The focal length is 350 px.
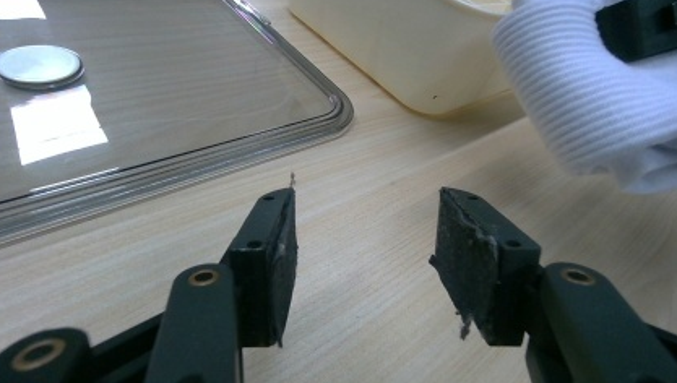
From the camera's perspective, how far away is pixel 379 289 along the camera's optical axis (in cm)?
15.0

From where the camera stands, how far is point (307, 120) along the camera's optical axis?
0.697 ft

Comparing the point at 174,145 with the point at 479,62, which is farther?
the point at 479,62

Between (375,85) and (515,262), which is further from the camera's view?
(375,85)

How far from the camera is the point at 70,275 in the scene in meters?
0.122

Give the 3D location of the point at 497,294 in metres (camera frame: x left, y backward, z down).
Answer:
(-0.033, -0.073, 0.022)

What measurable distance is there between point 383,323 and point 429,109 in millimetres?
157

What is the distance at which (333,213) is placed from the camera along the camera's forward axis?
0.171 m

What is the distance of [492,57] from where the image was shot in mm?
230

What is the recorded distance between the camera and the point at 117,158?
0.525 ft

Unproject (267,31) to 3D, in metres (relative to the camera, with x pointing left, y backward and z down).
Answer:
(0.056, -0.275, -0.125)

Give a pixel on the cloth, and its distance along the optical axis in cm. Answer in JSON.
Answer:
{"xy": [580, 99], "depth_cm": 12.9}

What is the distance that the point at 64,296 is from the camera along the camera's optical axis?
0.384ft

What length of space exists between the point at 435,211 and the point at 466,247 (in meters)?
0.107

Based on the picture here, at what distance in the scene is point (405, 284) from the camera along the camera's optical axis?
0.507 ft

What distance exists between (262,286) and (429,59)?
0.645 ft

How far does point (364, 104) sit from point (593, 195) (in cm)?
16.9

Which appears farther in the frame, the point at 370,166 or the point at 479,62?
the point at 479,62
